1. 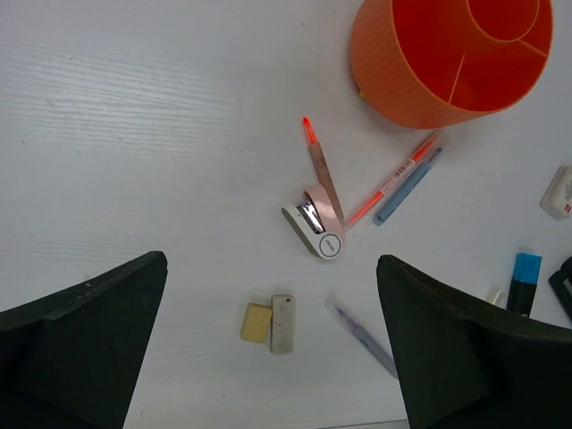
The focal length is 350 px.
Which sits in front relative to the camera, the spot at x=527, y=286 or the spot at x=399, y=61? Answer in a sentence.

The nearer one is the spot at x=399, y=61.

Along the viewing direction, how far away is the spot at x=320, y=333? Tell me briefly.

Around 341mm.

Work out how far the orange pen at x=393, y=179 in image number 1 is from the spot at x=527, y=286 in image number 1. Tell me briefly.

~200mm

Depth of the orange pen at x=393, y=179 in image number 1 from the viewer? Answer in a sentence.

The depth is 351mm.

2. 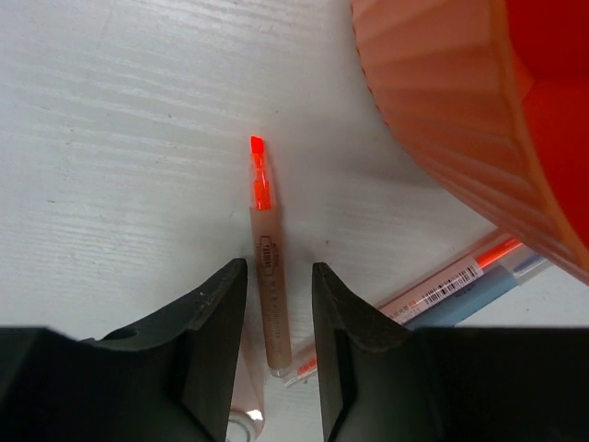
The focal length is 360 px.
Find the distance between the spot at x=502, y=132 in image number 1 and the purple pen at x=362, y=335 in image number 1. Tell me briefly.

Just about 272mm.

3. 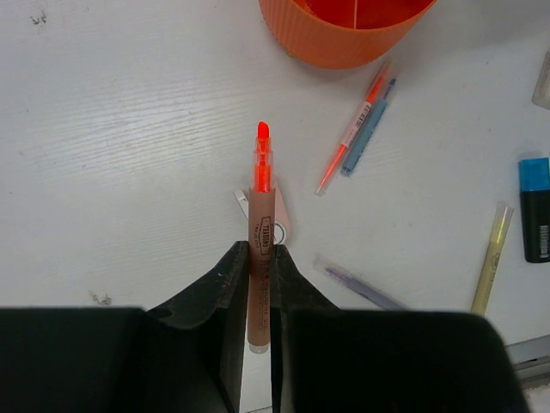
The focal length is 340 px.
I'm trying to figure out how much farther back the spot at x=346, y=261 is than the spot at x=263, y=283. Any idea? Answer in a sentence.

The spot at x=346, y=261 is 188mm farther back.

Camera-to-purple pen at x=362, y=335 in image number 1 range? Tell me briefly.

Estimated at 345mm.

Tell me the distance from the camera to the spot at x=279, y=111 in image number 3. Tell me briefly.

Depth: 327mm.

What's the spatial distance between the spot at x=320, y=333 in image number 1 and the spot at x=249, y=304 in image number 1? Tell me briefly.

Just about 79mm.

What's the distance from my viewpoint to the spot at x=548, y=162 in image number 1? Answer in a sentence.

That's 402mm.

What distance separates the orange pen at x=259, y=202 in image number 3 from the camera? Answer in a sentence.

The depth is 131mm.

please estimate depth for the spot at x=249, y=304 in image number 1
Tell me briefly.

318mm from the camera.

